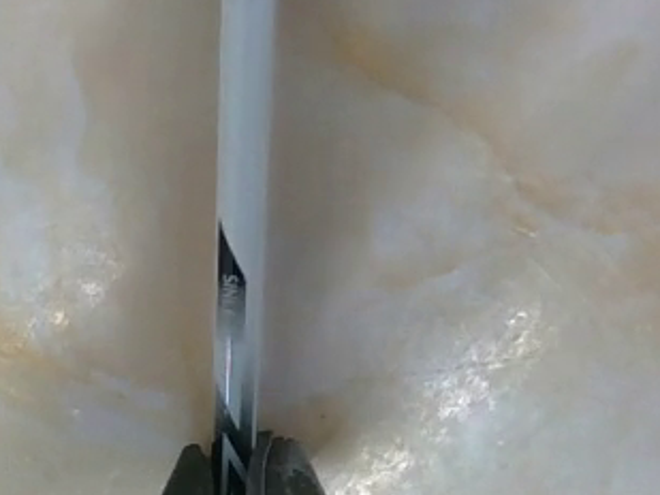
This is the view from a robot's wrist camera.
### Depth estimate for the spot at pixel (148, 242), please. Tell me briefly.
The distance from the camera to the spot at pixel (148, 242) is 13.8cm.

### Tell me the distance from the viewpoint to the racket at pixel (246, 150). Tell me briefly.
In this image, the depth of the racket at pixel (246, 150) is roughly 13.5cm.

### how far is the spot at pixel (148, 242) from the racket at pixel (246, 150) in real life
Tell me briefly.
The estimated distance from the spot at pixel (148, 242) to the racket at pixel (246, 150) is 2.0cm.

